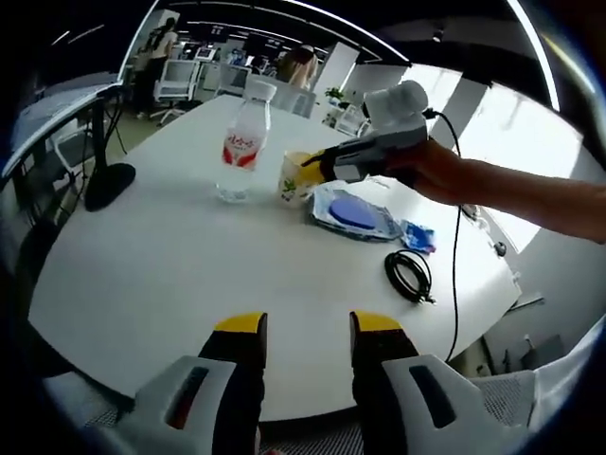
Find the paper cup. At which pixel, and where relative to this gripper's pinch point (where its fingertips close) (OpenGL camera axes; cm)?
(293, 179), offset (-2.1, 12.0, -16.7)

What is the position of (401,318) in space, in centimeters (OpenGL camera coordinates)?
(13.6, -13.5, -24.8)

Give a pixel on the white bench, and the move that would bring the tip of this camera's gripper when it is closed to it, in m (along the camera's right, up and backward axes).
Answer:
(189,275), offset (-0.121, 0.000, -0.052)

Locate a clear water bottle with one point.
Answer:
(242,142)

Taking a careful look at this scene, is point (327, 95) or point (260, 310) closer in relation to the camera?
point (260, 310)

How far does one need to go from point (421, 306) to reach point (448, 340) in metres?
0.09

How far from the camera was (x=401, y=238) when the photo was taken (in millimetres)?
414

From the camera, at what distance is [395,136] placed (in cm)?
18.7

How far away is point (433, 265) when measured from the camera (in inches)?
15.73

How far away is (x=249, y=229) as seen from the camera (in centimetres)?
25.8

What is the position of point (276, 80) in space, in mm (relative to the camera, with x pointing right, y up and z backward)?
(-191, 845, -924)

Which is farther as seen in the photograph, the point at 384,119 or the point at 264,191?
the point at 264,191

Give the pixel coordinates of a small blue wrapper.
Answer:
(416, 236)

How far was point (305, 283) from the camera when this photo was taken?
9.19 inches

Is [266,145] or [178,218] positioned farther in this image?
[266,145]

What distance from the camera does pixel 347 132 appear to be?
312.9cm

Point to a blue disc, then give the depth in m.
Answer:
[352,209], 0.390 m

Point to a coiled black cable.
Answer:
[409,273]

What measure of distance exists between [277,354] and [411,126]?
26.5 cm

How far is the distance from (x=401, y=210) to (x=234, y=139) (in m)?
0.49

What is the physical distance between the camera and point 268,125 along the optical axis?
224 millimetres

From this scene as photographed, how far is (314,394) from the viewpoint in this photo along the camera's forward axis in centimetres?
13.8

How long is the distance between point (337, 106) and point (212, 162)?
3.40m
